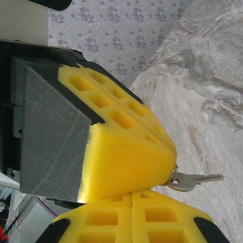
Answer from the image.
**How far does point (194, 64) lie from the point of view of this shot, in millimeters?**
475 mm

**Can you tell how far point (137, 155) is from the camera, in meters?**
0.073 m

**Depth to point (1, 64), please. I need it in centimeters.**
8.2 cm

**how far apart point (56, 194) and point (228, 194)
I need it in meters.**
0.289 m

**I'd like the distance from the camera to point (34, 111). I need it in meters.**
0.076 m

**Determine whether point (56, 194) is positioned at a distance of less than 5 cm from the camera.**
no

